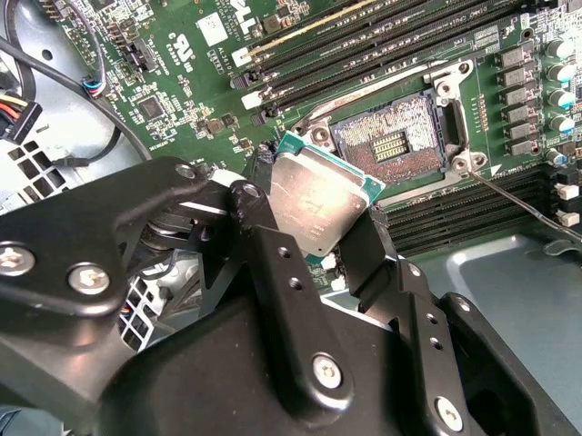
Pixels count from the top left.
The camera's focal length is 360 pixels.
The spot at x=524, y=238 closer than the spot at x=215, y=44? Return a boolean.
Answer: False
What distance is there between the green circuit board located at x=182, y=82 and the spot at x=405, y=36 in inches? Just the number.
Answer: 4.7
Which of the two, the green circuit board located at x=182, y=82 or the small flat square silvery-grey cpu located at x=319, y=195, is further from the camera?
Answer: green circuit board
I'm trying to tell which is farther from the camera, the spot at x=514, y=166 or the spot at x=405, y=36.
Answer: spot at x=514, y=166
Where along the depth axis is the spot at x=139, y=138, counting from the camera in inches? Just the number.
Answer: 8.5
